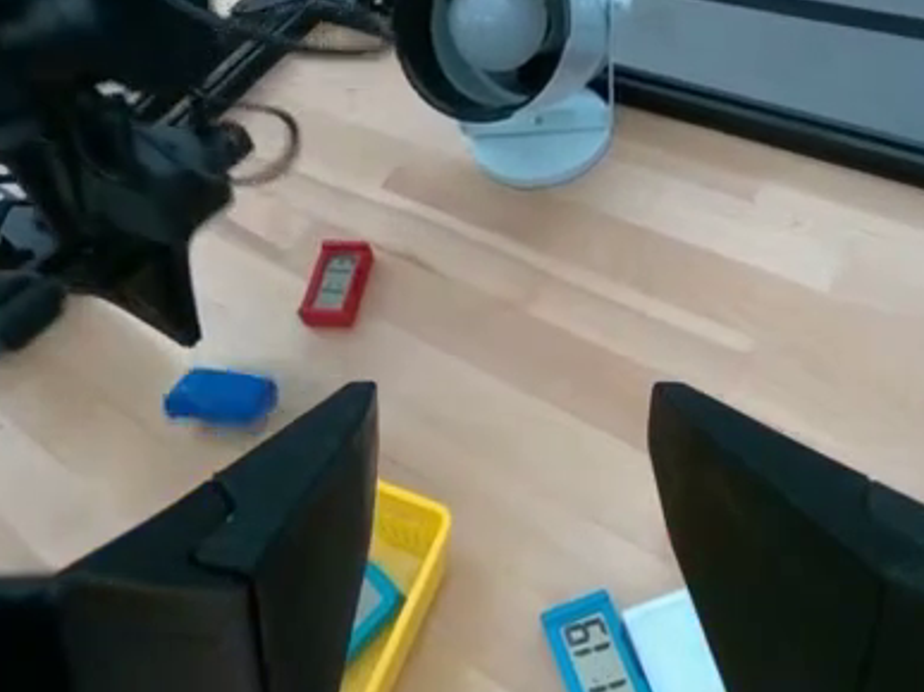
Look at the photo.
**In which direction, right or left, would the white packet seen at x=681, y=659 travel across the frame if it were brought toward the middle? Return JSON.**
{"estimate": "left"}

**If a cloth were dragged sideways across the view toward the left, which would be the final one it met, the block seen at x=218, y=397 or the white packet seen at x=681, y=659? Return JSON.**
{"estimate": "the block"}

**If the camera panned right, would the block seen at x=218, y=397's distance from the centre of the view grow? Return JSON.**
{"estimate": "yes"}

